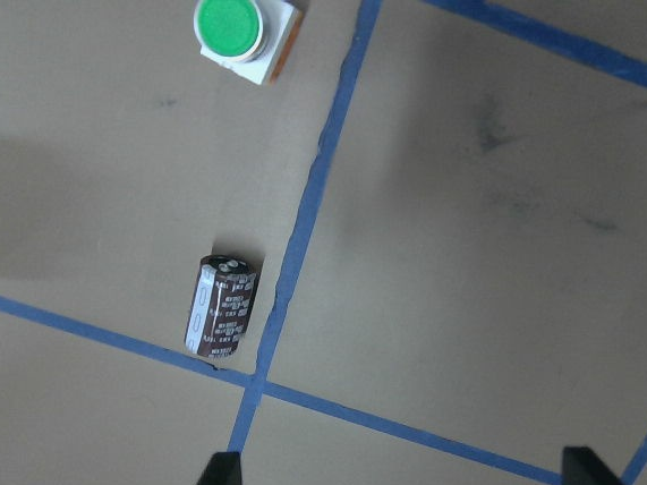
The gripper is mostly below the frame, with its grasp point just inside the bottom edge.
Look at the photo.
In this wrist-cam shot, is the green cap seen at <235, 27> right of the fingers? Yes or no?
no
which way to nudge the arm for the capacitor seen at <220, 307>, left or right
left
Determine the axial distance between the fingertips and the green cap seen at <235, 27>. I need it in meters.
approximately 0.055 meters
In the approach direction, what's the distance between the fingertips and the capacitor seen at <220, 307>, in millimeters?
approximately 118 millimeters
